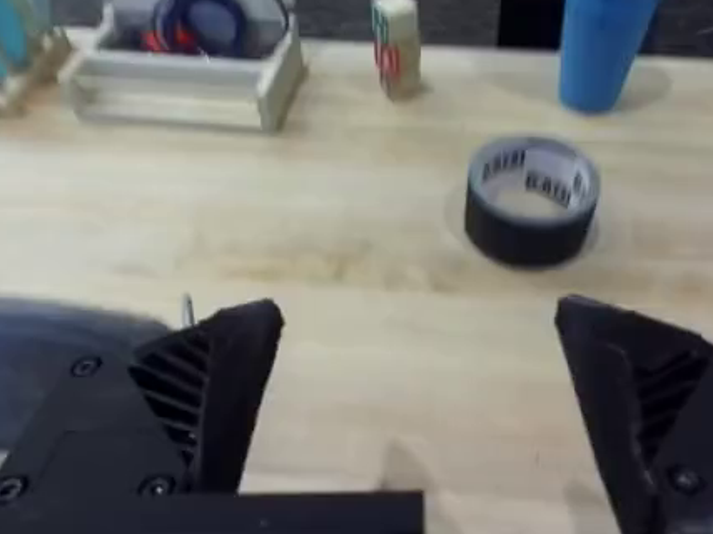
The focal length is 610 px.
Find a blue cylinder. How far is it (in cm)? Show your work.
Position in the image: (610, 7)
Edges: (561, 39), (639, 46)
Apparent size = √((639 − 561)² + (46 − 39)²) = 78 px
Actual size ≈ 6.4 cm
Distance = focal length × actual size / apparent size = 610 × 6.4 / 78 = 50.1 cm
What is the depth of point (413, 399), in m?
0.378
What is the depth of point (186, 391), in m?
0.142
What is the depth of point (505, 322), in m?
0.412
